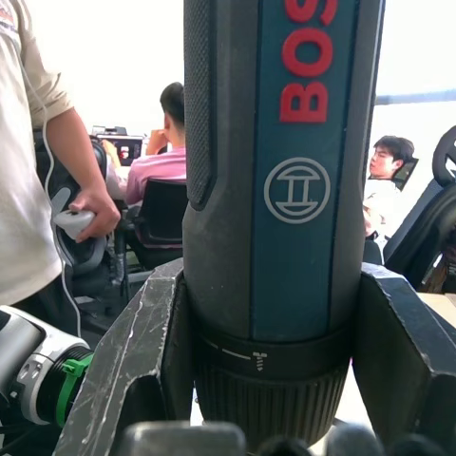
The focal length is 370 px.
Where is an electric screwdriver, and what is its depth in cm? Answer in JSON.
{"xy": [280, 71], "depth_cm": 5.9}
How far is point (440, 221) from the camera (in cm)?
87.0
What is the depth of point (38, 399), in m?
0.25
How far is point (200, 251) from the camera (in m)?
0.07
